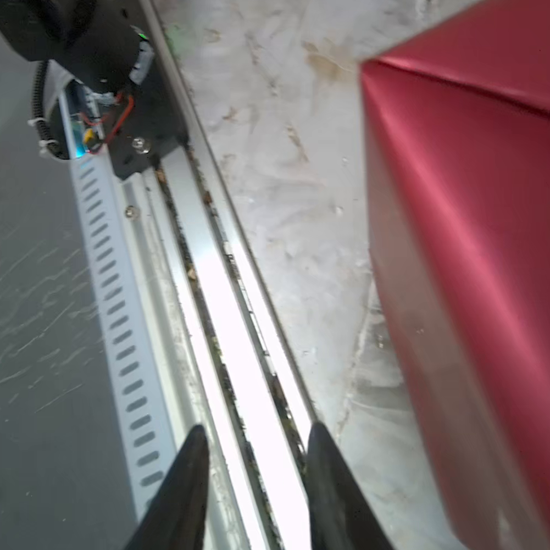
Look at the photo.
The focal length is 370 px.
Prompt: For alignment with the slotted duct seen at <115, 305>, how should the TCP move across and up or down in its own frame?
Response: Move 10.4 cm to the left and 8.4 cm down.

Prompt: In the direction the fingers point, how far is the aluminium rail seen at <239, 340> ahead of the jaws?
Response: 11.7 cm from the fingertips.

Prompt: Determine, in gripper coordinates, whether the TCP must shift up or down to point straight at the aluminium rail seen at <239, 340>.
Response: Shift down.

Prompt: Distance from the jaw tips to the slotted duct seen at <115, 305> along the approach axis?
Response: About 16.2 cm.

